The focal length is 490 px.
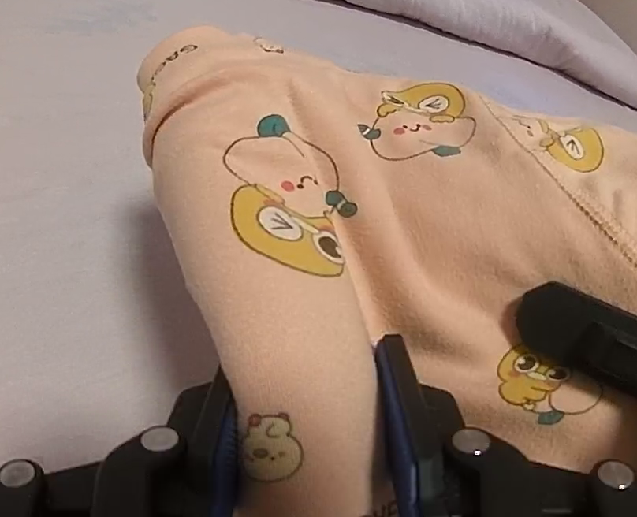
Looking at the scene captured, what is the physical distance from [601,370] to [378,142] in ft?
0.31

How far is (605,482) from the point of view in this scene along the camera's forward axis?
0.06 meters

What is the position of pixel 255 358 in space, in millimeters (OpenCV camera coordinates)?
(-12, 20, 94)

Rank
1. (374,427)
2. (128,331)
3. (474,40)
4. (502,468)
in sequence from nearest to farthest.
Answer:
(502,468), (374,427), (128,331), (474,40)

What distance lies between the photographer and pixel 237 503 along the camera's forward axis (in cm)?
8.8

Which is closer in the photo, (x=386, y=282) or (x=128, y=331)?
(x=386, y=282)

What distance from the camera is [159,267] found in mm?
241

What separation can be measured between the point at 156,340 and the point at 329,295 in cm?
13.7

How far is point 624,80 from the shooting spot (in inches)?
26.37

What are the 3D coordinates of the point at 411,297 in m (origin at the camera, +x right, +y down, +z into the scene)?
(0.025, 0.011, 0.128)

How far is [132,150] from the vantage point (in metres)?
0.28

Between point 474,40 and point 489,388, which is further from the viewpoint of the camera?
point 474,40

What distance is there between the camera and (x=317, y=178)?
0.13 m

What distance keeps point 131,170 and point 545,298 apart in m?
0.24

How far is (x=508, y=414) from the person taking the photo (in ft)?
0.39

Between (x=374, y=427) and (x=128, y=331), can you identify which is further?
(x=128, y=331)

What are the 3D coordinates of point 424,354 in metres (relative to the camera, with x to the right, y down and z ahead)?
(0.028, 0.026, 0.127)

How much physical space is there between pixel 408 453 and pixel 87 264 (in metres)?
0.20

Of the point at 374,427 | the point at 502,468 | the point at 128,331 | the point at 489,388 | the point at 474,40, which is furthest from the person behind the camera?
the point at 474,40

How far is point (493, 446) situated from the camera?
7.6 cm

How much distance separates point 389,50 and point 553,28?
304mm

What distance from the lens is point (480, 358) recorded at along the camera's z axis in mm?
124

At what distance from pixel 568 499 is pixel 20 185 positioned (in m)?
0.29
